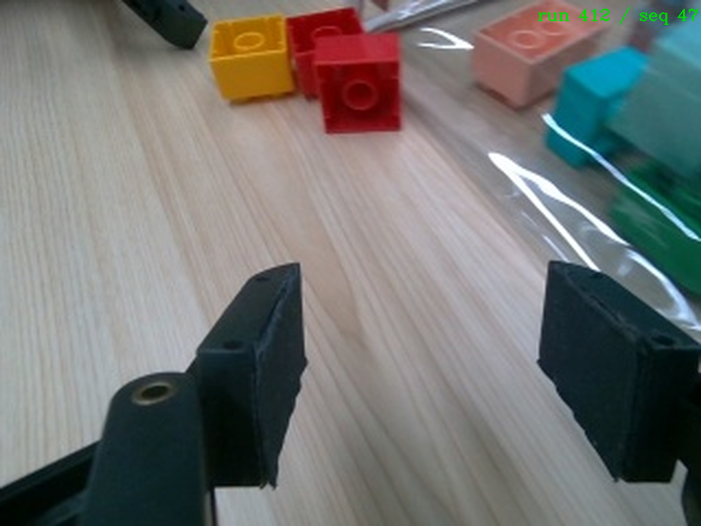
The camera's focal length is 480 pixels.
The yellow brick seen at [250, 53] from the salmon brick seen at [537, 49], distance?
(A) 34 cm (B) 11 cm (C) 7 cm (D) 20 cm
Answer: (B) 11 cm
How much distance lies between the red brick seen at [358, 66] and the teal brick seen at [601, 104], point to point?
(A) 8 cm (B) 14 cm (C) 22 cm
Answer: (A) 8 cm
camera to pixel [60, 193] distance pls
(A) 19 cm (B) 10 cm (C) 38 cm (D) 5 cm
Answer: (A) 19 cm
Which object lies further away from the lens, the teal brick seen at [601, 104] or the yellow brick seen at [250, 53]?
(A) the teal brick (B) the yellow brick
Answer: (B) the yellow brick
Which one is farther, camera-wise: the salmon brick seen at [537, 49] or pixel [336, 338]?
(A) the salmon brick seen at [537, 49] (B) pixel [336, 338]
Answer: (A) the salmon brick seen at [537, 49]
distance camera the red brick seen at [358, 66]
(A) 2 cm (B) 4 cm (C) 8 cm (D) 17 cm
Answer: (D) 17 cm
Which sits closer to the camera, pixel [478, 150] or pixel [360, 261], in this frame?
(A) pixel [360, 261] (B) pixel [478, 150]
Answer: (A) pixel [360, 261]
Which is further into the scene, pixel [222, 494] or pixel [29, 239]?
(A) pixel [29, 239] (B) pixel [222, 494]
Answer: (A) pixel [29, 239]
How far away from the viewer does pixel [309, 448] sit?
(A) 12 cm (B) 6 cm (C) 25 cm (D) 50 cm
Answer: (A) 12 cm
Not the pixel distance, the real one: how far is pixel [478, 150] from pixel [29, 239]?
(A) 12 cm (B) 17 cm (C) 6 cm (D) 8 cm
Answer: (B) 17 cm
